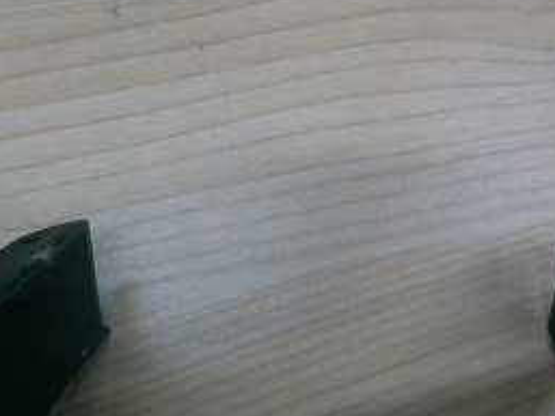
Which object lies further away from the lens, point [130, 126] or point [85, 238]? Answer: point [130, 126]
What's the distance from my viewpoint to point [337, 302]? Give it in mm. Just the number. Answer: 105
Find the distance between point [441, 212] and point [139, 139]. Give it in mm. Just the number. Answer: 79
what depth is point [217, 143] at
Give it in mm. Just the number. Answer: 122
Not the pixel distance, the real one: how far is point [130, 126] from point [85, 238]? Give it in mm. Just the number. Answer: 50
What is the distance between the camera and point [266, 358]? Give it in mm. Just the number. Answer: 100
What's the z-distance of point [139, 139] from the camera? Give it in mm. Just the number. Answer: 123
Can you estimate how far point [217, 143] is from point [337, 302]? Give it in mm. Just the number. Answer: 51
